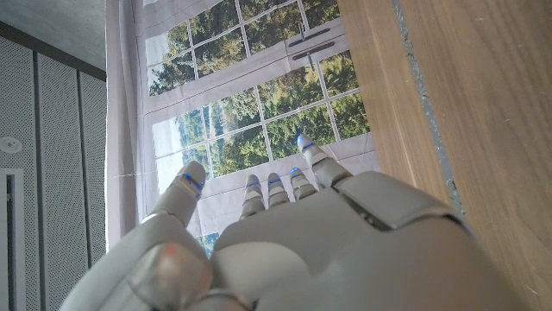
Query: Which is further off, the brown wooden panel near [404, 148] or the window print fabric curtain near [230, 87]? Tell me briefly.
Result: I'd go with the window print fabric curtain.
